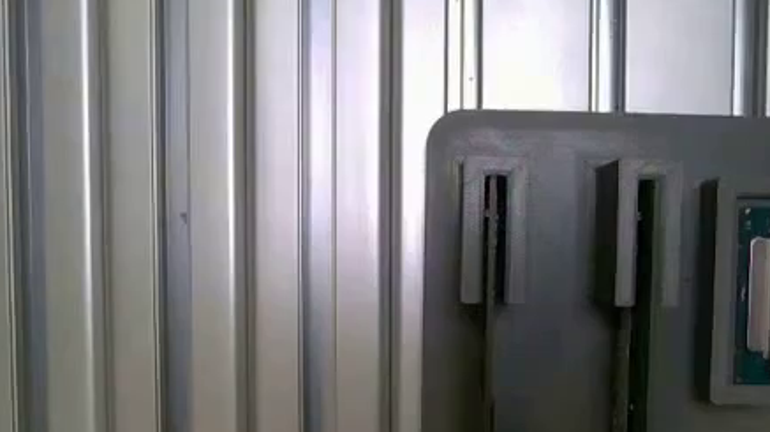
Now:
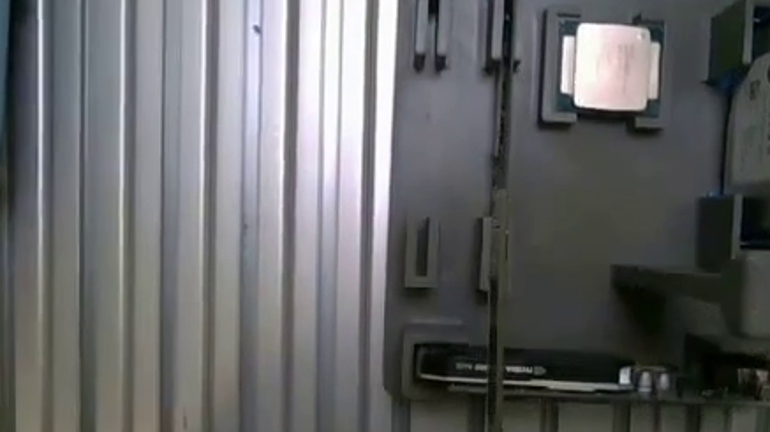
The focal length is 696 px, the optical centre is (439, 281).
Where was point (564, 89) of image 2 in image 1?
[752, 341]
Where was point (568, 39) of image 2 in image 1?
[758, 245]
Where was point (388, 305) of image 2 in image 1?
out of view
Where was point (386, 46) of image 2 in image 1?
[413, 243]
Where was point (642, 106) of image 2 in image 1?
out of view
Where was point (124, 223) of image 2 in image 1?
out of view
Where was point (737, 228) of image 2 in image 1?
out of view
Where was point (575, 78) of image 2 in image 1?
out of view
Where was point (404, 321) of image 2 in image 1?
out of view
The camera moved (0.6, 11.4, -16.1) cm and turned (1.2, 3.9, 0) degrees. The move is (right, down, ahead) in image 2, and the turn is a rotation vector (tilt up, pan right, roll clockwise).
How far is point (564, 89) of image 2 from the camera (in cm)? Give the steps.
Match in image 1: (752, 341)
Lens distortion: small
Corrected for the turn = (752, 341) rotated by (-1.2, -3.9, 0) degrees = (697, 354)
Parallax in y = 354 - 89 = 265 px
Pixels from centre = 354 - 281 = 73 px
Depth = (focal length · move down - pixels from centre · move ahead) / parallax = (696 · 11.4 - 73 · (-16.1)) / 265 = (7934.4 - (-1175.3)) / 265 = 9109.7 / 265 = 34.4 cm
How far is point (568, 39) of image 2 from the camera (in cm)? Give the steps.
Match in image 1: (758, 245)
Lens distortion: small
Corrected for the turn = (758, 245) rotated by (-1.2, -3.9, 0) degrees = (702, 260)
Parallax in y = 260 - 39 = 221 px
Pixels from centre = 260 - 281 = -21 px
Depth = (focal length · move down - pixels from centre · move ahead) / parallax = (696 · 11.4 - (-21) · (-16.1)) / 221 = (7934.4 - 338.1) / 221 = 7596.3 / 221 = 34.4 cm
